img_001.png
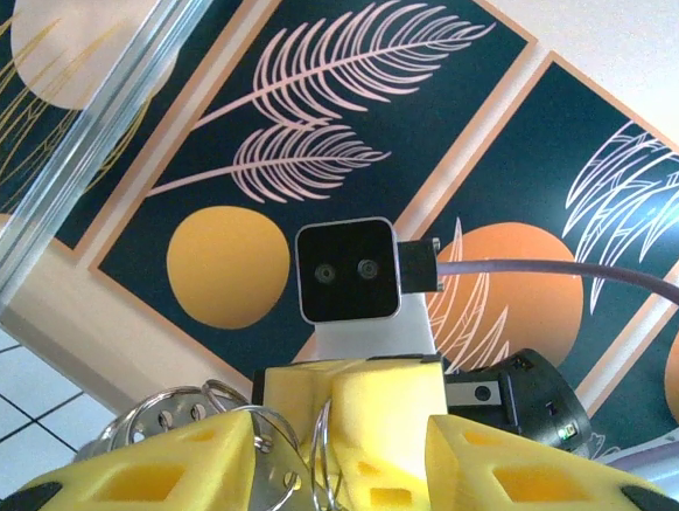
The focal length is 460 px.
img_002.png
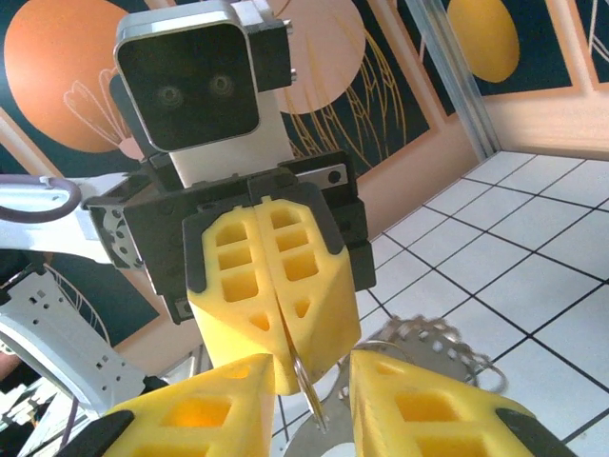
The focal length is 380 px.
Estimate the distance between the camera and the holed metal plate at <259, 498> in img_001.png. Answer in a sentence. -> It's roughly 103 mm from the lens.
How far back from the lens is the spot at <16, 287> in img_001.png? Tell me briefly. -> Roughly 659 mm from the viewpoint.
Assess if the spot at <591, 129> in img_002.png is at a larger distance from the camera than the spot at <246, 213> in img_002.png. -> yes
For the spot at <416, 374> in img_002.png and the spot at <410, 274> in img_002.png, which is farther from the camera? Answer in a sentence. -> The spot at <410, 274> in img_002.png lies farther out.
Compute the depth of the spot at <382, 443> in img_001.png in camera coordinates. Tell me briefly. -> Roughly 99 mm from the viewpoint.
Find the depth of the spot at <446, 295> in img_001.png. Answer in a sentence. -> It's roughly 652 mm from the lens.
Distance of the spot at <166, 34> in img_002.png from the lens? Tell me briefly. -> Roughly 118 mm.
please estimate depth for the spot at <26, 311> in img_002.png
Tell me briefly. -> Looks like 389 mm.
